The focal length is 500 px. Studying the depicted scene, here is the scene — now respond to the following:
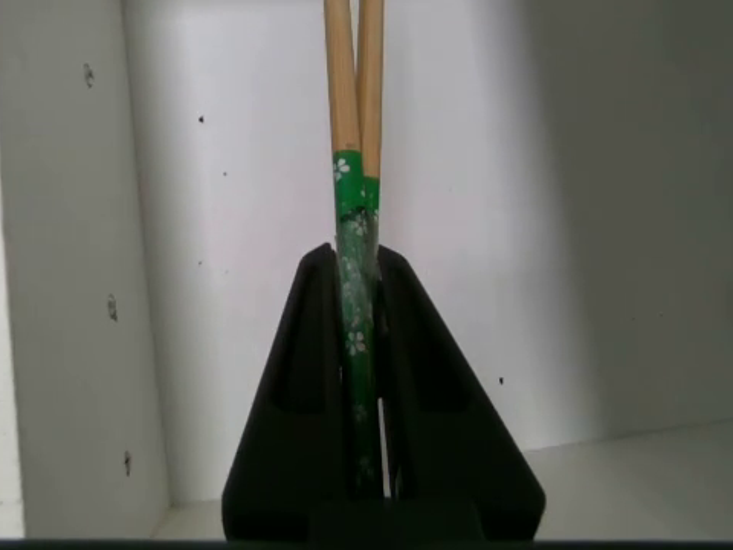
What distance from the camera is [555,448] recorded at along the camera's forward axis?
24.1cm

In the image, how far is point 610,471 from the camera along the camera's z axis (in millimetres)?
215

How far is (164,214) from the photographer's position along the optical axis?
0.793 ft

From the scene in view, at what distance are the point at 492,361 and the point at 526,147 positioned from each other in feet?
0.343

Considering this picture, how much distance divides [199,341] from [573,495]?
17.5 cm

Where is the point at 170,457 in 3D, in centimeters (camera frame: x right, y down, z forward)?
(-9.6, 8.9, 23.5)

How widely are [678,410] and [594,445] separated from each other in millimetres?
43

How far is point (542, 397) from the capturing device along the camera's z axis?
0.243 meters

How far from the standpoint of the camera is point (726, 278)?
0.817 feet

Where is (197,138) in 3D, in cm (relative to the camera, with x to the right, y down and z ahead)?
(-8.6, -6.9, 24.5)

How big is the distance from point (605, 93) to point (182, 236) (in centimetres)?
21.9

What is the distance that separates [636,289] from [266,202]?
181mm

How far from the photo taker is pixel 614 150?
252mm

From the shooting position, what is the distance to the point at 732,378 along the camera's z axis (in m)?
0.246

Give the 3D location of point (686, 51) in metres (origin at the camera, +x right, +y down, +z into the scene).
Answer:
(0.152, -0.108, 0.254)

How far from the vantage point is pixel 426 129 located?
24.8 cm

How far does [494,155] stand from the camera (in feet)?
0.818

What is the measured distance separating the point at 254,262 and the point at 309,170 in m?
0.052
